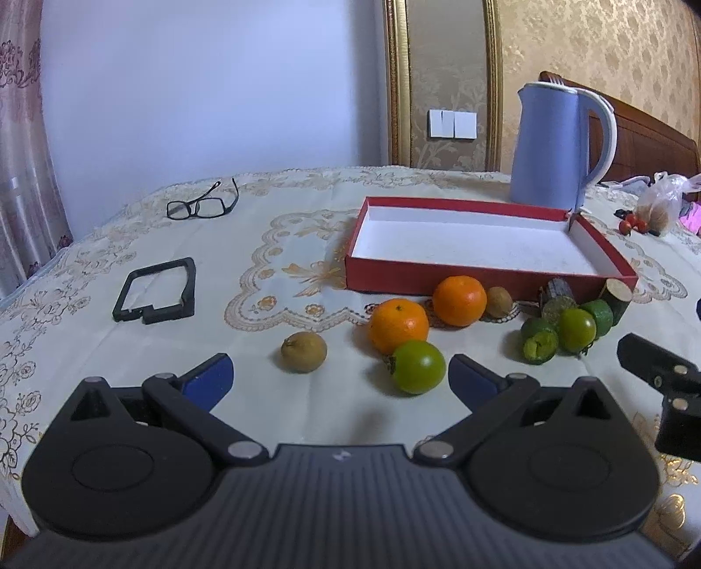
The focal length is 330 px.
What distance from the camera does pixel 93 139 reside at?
81.5 centimetres

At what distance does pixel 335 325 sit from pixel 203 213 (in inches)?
14.93

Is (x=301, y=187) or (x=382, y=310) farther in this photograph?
(x=301, y=187)

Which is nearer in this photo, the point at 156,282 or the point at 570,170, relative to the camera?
the point at 156,282

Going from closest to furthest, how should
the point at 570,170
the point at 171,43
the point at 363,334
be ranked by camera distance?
the point at 363,334
the point at 570,170
the point at 171,43

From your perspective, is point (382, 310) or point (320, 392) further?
point (382, 310)

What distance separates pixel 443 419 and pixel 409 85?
0.938m

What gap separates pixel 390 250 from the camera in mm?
366

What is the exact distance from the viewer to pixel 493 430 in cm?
6.5

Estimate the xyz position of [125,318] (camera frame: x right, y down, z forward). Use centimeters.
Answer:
(-21.1, 4.1, 26.7)

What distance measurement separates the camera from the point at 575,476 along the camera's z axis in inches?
1.64

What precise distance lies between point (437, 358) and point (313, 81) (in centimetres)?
96.6

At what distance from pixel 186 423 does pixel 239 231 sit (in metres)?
0.399

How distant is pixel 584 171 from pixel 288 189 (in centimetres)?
54.9

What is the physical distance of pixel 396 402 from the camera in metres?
0.190

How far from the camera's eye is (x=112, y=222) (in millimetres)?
551

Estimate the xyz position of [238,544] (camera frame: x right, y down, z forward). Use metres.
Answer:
(-0.016, 0.041, 0.035)

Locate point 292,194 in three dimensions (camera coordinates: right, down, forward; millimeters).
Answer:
(-88, -148, 574)

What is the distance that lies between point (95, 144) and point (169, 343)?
1054mm

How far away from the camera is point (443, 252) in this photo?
0.356m

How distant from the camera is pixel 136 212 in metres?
0.581

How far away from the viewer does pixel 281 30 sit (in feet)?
2.564

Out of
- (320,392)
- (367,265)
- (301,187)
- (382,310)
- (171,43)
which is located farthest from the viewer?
(171,43)
